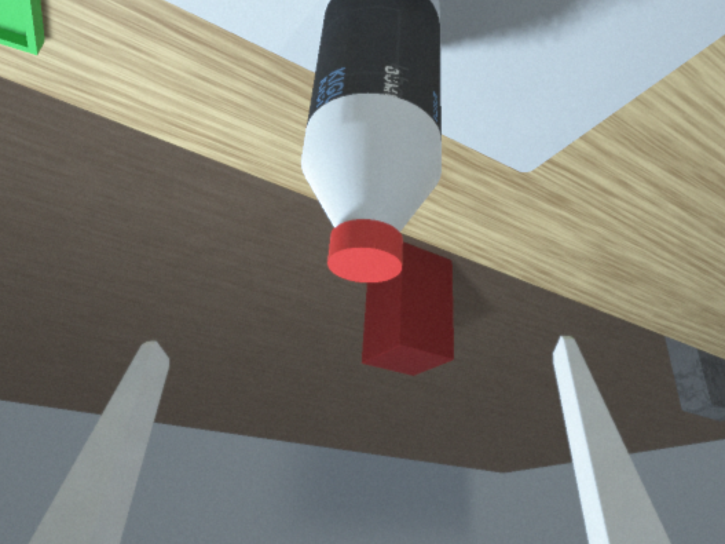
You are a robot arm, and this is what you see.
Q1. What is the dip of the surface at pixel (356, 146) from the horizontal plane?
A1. 60 degrees

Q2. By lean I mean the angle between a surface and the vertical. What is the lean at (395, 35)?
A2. 0 degrees

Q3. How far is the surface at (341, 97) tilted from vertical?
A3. 1 degree

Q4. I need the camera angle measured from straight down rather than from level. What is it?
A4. 63 degrees

